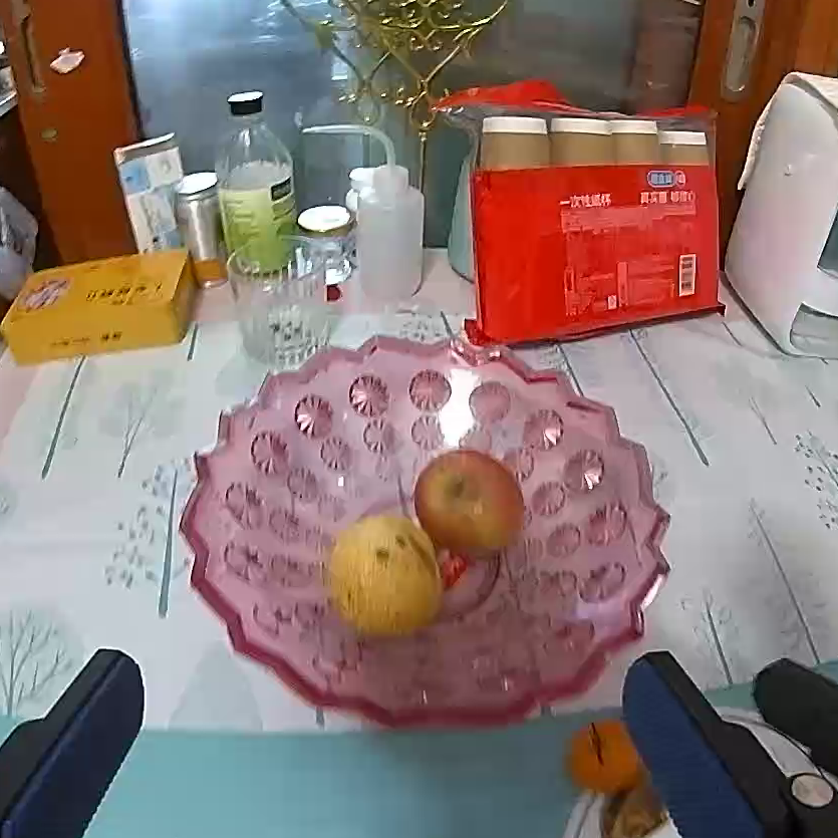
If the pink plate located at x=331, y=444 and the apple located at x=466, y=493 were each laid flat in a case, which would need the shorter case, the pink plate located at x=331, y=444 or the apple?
the apple

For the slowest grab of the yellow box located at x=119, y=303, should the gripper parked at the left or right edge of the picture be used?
right

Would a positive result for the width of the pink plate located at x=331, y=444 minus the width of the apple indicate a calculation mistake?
no

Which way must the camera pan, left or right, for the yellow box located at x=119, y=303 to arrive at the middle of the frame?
left

